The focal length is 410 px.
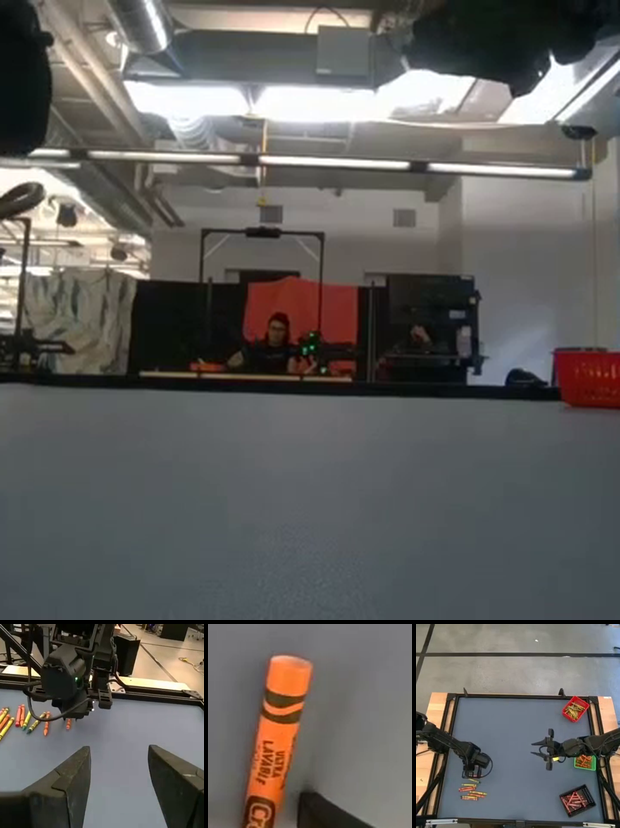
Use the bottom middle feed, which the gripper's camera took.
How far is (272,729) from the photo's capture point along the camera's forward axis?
3.60 inches

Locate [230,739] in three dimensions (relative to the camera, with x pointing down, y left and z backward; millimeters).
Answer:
(3, 18, -91)

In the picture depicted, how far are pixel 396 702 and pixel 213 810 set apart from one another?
49 mm

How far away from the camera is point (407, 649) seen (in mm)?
92

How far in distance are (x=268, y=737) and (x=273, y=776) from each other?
11 millimetres

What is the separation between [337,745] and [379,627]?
27 mm

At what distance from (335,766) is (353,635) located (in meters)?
0.032

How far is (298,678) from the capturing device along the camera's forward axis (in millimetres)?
88

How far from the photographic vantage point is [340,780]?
105 mm

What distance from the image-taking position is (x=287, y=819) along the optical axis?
107mm

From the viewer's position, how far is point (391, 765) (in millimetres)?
106

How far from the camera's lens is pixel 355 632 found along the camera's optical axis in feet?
0.285

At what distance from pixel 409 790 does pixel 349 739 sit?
24 millimetres

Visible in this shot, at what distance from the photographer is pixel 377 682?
0.094m

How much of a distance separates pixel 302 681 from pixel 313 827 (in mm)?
31

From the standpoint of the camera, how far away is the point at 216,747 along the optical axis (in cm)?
9.1

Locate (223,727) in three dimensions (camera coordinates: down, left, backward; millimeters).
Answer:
(0, 19, -89)

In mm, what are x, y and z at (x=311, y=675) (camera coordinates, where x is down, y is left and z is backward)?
(-10, 0, -88)
